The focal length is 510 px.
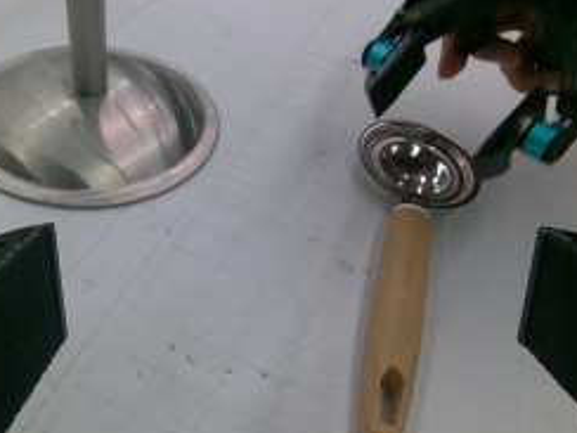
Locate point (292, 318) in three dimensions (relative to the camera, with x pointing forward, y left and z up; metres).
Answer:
(0.229, -0.001, -0.045)

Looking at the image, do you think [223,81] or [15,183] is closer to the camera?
[15,183]

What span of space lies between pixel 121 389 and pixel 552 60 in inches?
9.11

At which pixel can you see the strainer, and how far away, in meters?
[396,318], 0.222 meters

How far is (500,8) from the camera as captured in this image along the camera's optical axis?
10.31 inches

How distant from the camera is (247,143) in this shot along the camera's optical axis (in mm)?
305

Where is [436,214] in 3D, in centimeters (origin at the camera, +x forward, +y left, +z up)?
(30.0, -8.3, 0.1)

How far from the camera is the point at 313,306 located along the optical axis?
23.5cm

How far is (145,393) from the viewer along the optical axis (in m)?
0.188

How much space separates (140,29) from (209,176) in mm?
158

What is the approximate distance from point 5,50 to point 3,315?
1.010 ft

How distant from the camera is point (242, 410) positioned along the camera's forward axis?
19.3 centimetres

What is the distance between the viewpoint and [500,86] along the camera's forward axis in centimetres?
42.3

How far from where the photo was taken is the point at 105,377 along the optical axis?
0.189 m

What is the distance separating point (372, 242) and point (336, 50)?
0.196m

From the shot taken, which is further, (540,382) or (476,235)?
(476,235)

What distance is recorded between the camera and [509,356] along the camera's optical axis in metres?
0.243

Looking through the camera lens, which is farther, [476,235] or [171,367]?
[476,235]
